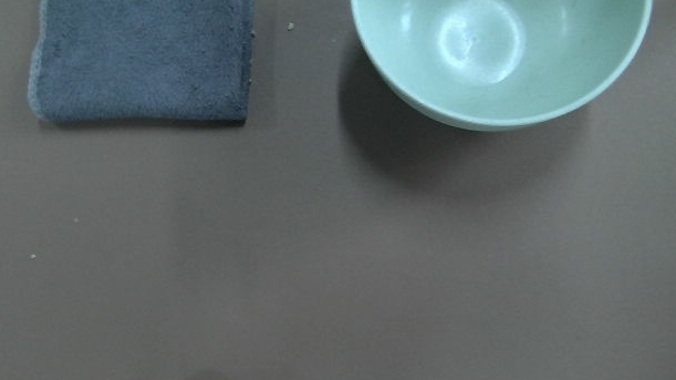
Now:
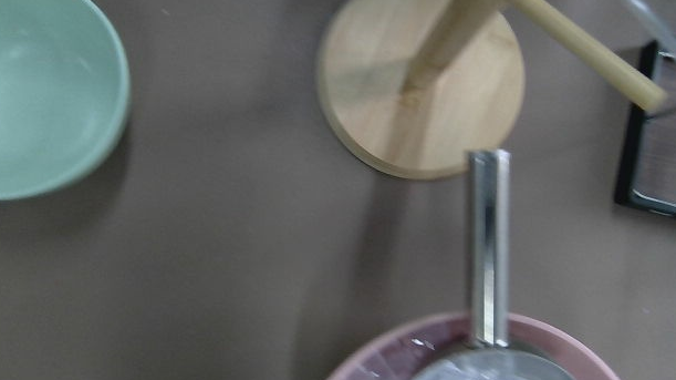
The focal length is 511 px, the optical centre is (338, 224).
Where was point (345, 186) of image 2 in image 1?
out of view
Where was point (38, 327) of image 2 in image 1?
[539, 293]
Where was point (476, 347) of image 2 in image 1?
out of view
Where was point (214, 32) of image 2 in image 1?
out of view
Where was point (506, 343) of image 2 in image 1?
out of view
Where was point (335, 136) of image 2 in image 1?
out of view
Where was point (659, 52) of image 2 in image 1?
out of view
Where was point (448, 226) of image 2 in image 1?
out of view
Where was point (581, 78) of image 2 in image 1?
out of view
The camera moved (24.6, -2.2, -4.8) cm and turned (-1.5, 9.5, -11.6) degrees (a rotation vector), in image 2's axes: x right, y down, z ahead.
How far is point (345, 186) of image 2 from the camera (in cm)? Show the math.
Match in image 1: out of view, so can't triangulate
Estimated depth ≈ 36.1 cm
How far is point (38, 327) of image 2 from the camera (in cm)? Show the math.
Match in image 1: (539, 293)
Lens distortion: small
With the camera's turn undone = (539, 293) rotated by (1.5, -9.5, 11.6) degrees = (431, 305)
Disparity in x = 431 - 38 = 393 px
Pixels from centre = 431 - 338 = 93 px
Depth = (focal length · move right - pixels from centre · move ahead) / disparity = (511 · 24.6 - 93 · (-4.8)) / 393 = (12570.6 - (-446.4)) / 393 = 13017 / 393 = 33.1 cm
